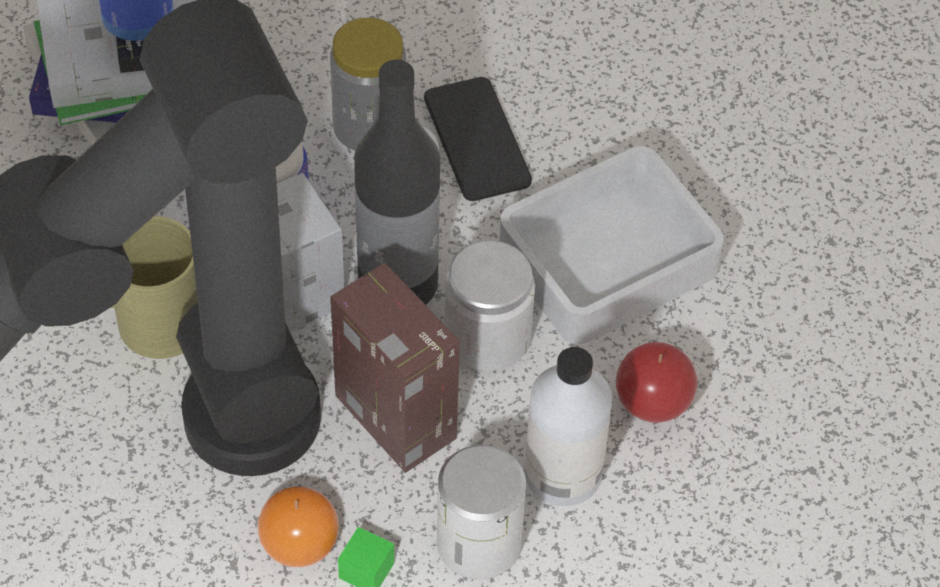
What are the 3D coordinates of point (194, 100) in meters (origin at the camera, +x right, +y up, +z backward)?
(-0.198, 0.139, -1.625)

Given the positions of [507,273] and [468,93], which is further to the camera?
[468,93]

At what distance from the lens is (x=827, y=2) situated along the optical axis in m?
2.361

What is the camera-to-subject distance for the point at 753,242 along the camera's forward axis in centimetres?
217.9

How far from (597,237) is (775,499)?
1.059ft

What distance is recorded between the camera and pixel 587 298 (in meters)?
2.133

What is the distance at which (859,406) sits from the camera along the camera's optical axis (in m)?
2.073

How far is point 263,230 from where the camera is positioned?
1.776m

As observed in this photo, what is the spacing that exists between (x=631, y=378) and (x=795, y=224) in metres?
0.285

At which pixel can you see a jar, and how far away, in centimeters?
[490,304], 200.3 centimeters

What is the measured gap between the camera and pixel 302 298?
2075 mm

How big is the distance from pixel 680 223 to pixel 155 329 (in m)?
0.515

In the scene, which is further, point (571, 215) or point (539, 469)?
point (571, 215)

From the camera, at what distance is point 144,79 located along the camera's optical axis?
2163 millimetres

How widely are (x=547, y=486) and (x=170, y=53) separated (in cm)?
55.9

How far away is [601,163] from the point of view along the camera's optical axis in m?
2.169

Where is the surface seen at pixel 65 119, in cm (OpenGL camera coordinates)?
(-38.7, 16.6, -216.6)

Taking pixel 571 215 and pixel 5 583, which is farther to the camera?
pixel 571 215
